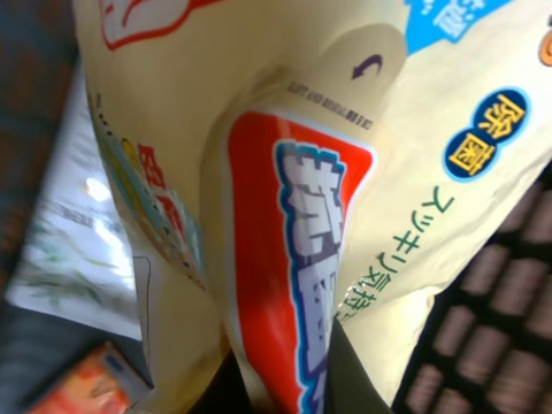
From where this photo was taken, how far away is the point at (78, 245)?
18.5cm.
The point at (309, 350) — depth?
6.6cm.
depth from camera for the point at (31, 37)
15.3cm.
